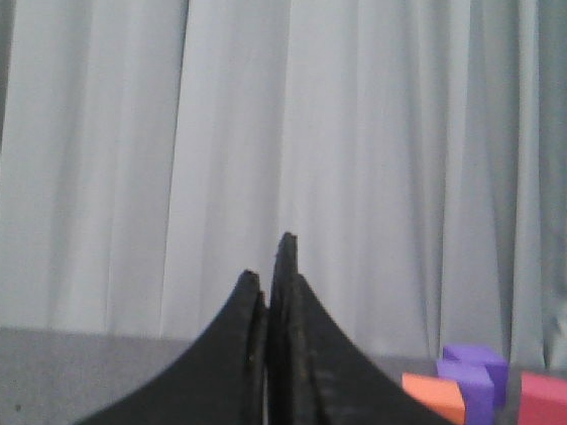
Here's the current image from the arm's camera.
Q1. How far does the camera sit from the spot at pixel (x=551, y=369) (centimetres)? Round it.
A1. 78 centimeters

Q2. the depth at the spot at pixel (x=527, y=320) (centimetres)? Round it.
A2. 77 centimeters

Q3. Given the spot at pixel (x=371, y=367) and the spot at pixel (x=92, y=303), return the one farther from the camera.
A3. the spot at pixel (x=92, y=303)

